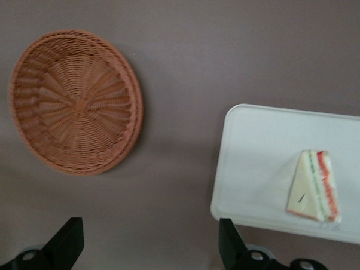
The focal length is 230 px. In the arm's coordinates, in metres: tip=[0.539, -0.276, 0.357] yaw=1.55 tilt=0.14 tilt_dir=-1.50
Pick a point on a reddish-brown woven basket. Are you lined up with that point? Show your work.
Reddish-brown woven basket: at (75, 101)
Going straight down, the gripper lands at: (187, 141)
Error right in the image ≈ -0.242 m
Error up in the image ≈ 0.091 m
Image right, in the arm's axes = (cos(yaw), sin(yaw)) = (cos(1.55), sin(1.55)) = (0.021, 1.000)
Image up, in the arm's axes = (-sin(yaw), cos(yaw)) = (-1.000, 0.021)
Move = error right × image right + error up × image up = -0.242 × (0.021, 1.000) + 0.091 × (-1.000, 0.021) = (-0.096, -0.240) m
New position = tip + move = (0.539, -0.276) + (-0.096, -0.240) = (0.443, -0.516) m
Distance to move = √((-0.096)² + (-0.240)²) = 0.258 m
Lined up (within 0.02 m)? 0.258 ≥ 0.02, so no
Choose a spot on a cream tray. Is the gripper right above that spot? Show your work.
Cream tray: at (252, 155)
Going straight down, the gripper lands at: (187, 141)
Error right in the image ≈ 0.141 m
Error up in the image ≈ -0.030 m
Image right, in the arm's axes = (cos(yaw), sin(yaw)) = (cos(1.55), sin(1.55)) = (0.021, 1.000)
Image up, in the arm's axes = (-sin(yaw), cos(yaw)) = (-1.000, 0.021)
Move = error right × image right + error up × image up = 0.141 × (0.021, 1.000) + (-0.030) × (-1.000, 0.021) = (0.033, 0.140) m
New position = tip + move = (0.539, -0.276) + (0.033, 0.140) = (0.572, -0.136) m
Distance to move = √(0.033² + 0.140²) = 0.144 m
Lined up (within 0.02 m)? 0.144 ≥ 0.02, so no
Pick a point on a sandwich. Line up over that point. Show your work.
Sandwich: at (315, 187)
Going straight down, the gripper lands at: (187, 141)
Error right in the image ≈ 0.246 m
Error up in the image ≈ -0.075 m
Image right, in the arm's axes = (cos(yaw), sin(yaw)) = (cos(1.55), sin(1.55)) = (0.021, 1.000)
Image up, in the arm's axes = (-sin(yaw), cos(yaw)) = (-1.000, 0.021)
Move = error right × image right + error up × image up = 0.246 × (0.021, 1.000) + (-0.075) × (-1.000, 0.021) = (0.080, 0.244) m
New position = tip + move = (0.539, -0.276) + (0.080, 0.244) = (0.619, -0.032) m
Distance to move = √(0.080² + 0.244²) = 0.257 m
Lined up already (within 0.02 m)? 0.257 ≥ 0.02, so no
